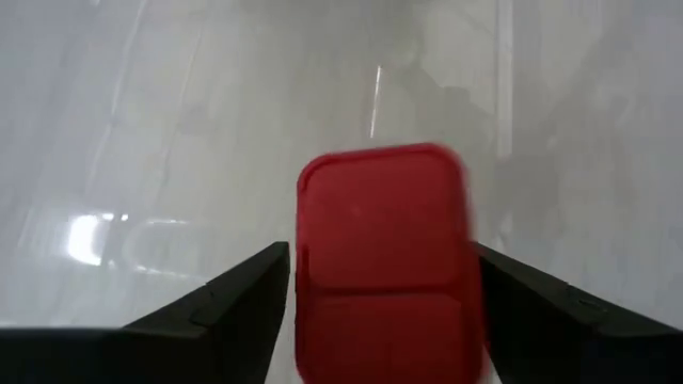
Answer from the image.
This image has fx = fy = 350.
How far back from the lens is the red lid at <384, 245> (centimetres)?
Roughly 8.3 cm from the viewpoint.

So which is further, the spot at <2, 166> or the spot at <482, 277>?
That would be the spot at <2, 166>.

Find the distance between the spot at <340, 318> and the camera. Give it in centimetres.
Roughly 8.1 cm from the viewpoint.

I'd like to know which is nearer the camera: the spot at <192, 210> or the spot at <635, 221>.
The spot at <635, 221> sits closer.

Camera distance of the spot at <13, 237> (centimetres)?
22.0 cm.

Could you estimate how far the spot at <560, 166> is from the camera (centimetres)?
It's 15.7 cm away.

